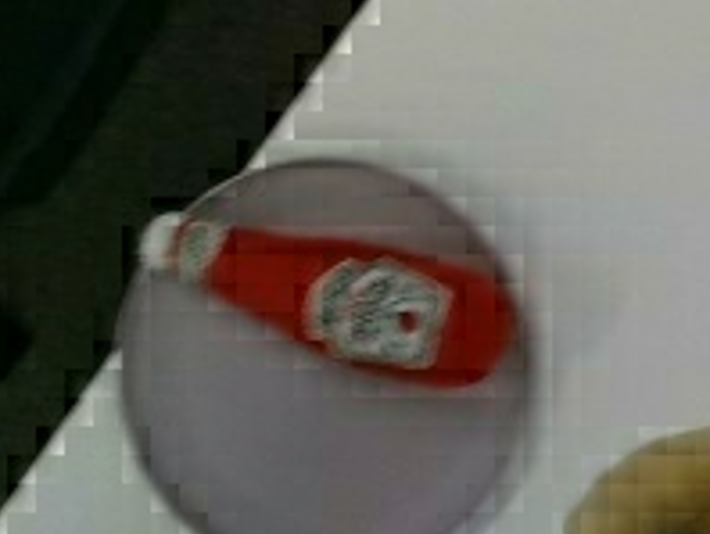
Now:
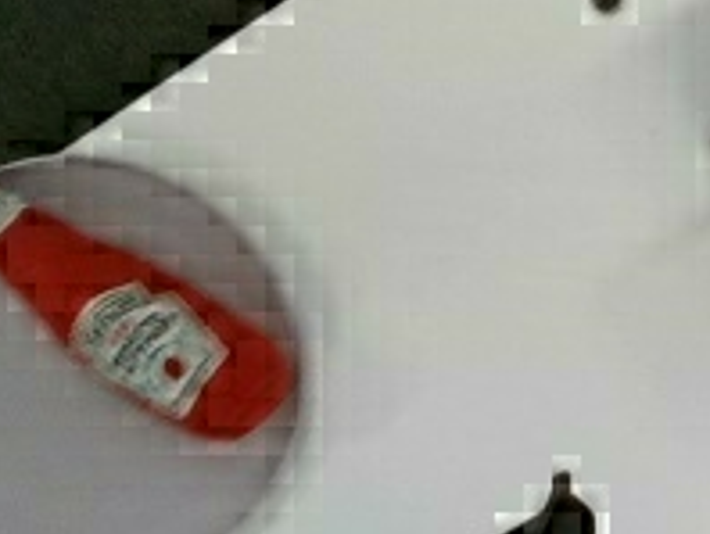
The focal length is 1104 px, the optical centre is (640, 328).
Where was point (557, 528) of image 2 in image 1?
on the gripper
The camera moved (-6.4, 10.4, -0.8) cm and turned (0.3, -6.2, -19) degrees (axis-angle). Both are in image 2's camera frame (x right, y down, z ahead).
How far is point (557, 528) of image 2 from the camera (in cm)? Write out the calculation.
In image 1: it moves with the camera, so can't triangulate
Depth ~ 14.2 cm
